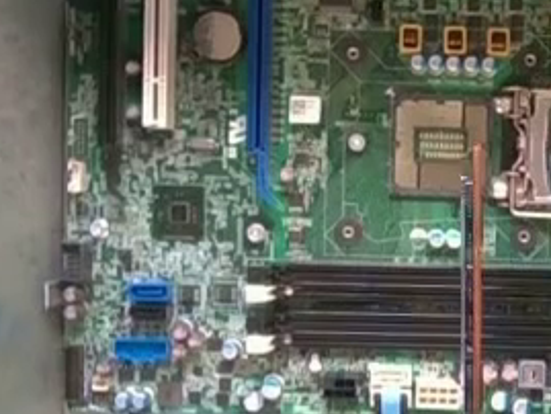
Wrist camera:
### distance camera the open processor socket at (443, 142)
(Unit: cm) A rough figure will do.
34 centimeters

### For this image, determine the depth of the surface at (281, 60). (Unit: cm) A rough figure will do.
35 centimeters

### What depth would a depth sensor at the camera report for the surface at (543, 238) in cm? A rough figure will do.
33 centimeters

